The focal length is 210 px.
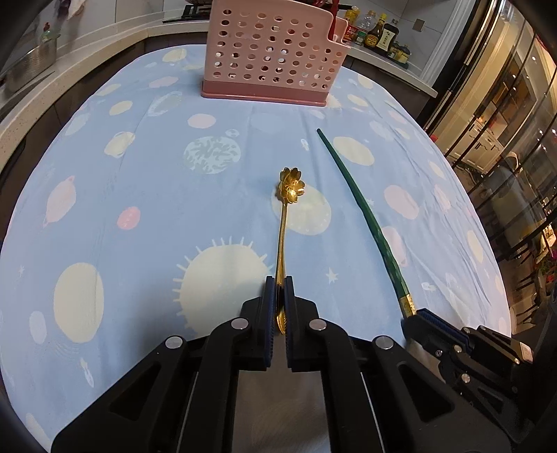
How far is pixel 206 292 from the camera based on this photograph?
11.7cm

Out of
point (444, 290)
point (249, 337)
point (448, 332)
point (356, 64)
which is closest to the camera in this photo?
point (249, 337)

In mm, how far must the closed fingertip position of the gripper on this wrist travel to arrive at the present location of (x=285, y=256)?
19

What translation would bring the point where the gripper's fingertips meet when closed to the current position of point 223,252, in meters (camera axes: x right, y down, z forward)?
(-0.035, -0.018, 0.002)

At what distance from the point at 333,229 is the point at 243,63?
0.711ft

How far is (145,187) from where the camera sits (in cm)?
14.0

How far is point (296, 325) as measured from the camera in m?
0.08

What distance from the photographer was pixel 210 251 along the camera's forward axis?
13.1 cm

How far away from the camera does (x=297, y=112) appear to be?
0.25 metres

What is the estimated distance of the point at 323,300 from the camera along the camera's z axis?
13.1 centimetres

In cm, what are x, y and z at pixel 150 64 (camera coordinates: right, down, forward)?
(-25.2, -31.7, 27.2)

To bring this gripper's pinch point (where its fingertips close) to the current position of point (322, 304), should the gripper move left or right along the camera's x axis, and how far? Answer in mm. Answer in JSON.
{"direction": "right", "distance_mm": 28}

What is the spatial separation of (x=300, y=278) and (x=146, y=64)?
46.8cm

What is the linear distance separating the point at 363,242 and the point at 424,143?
0.34m

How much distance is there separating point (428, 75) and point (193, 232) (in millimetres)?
1320

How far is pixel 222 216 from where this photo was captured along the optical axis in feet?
0.48

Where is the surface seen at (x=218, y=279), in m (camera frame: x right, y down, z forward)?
(-0.037, 0.032, 0.123)

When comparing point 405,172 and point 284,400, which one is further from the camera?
point 405,172

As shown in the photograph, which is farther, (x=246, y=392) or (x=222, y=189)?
(x=222, y=189)

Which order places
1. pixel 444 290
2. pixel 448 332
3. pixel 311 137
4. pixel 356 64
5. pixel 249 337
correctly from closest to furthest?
pixel 249 337 < pixel 448 332 < pixel 444 290 < pixel 311 137 < pixel 356 64

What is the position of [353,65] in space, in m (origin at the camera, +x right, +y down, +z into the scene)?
(0.302, -0.653, 0.654)

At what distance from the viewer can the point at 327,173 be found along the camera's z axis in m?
0.20

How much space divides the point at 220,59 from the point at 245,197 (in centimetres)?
18.2

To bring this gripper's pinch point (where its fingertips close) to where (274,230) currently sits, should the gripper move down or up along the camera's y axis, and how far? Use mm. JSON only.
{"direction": "up", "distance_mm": 32}

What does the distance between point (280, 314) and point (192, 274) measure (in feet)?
0.19

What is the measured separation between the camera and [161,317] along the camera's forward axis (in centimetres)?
10.1

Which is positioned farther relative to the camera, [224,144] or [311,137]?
[311,137]
